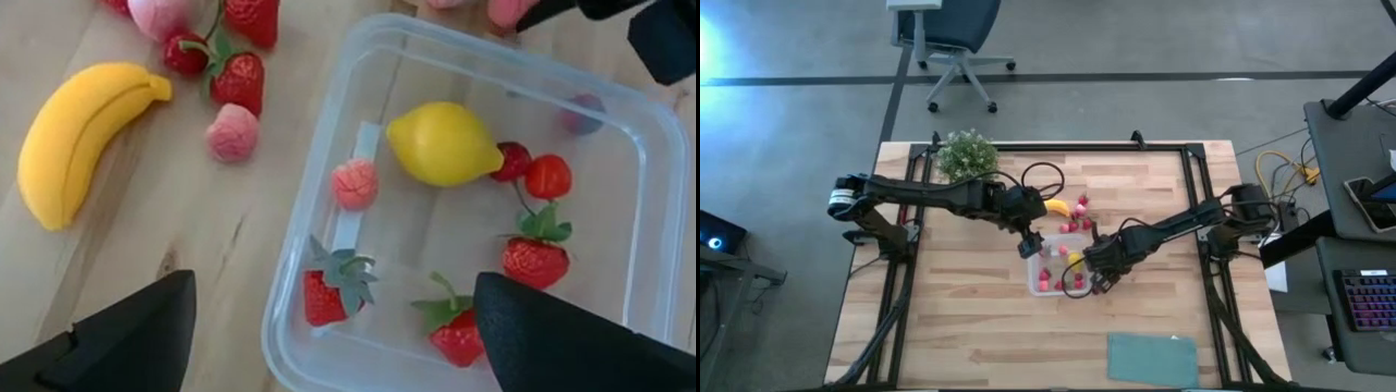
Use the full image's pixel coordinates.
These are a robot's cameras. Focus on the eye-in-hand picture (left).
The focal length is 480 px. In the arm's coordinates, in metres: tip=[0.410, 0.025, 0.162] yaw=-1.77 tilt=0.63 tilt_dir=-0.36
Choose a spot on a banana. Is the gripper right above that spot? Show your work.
Banana: pixel (79, 142)
Going straight down, the gripper lands at: (281, 318)
Offset right in the picture ≈ -0.101 m
Offset up in the picture ≈ 0.081 m
Picture right, in the arm's axes = (cos(yaw), sin(yaw)) = (cos(-1.77), sin(-1.77)) = (-0.198, -0.980)
Picture up, in the arm's axes = (-sin(yaw), cos(yaw)) = (0.980, -0.198)
Move = offset right * picture right + offset up * picture up = -0.101 * (-0.198, -0.980) + 0.081 * (0.980, -0.198) = (0.099, 0.083) m
Goal = tip + move = (0.410, 0.025) + (0.099, 0.083) = (0.509, 0.108) m
Length of the move = sqrt(0.099^2 + 0.083^2) = 0.129 m
Lined up (within 0.02 m)? 0.129 >= 0.02, so no
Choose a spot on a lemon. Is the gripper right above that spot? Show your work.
Lemon: pixel (445, 143)
Going straight down, the gripper lands at: (281, 318)
Offset right in the picture ≈ 0.077 m
Offset up in the picture ≈ 0.083 m
Picture right, in the arm's axes = (cos(yaw), sin(yaw)) = (cos(-1.77), sin(-1.77)) = (-0.198, -0.980)
Picture up, in the arm's axes = (-sin(yaw), cos(yaw)) = (0.980, -0.198)
Move = offset right * picture right + offset up * picture up = 0.077 * (-0.198, -0.980) + 0.083 * (0.980, -0.198) = (0.066, -0.092) m
Goal = tip + move = (0.410, 0.025) + (0.066, -0.092) = (0.476, -0.067) m
Length of the move = sqrt(0.066^2 + (-0.092)^2) = 0.113 m
Lined up (within 0.02 m)? 0.113 >= 0.02, so no
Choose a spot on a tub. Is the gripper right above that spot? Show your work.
Tub: pixel (649, 257)
Going straight down, the gripper lands at: (281, 318)
Offset right in the picture ≈ 0.218 m
Offset up in the picture ≈ 0.037 m
Picture right, in the arm's axes = (cos(yaw), sin(yaw)) = (cos(-1.77), sin(-1.77)) = (-0.198, -0.980)
Picture up, in the arm's axes = (-sin(yaw), cos(yaw)) = (0.980, -0.198)
Move = offset right * picture right + offset up * picture up = 0.218 * (-0.198, -0.980) + 0.037 * (0.980, -0.198) = (-0.007, -0.221) m
Goal = tip + move = (0.410, 0.025) + (-0.007, -0.221) = (0.403, -0.196) m
Length of the move = sqrt((-0.007)^2 + (-0.221)^2) = 0.221 m
Lined up (within 0.02 m)? 0.221 >= 0.02, so no
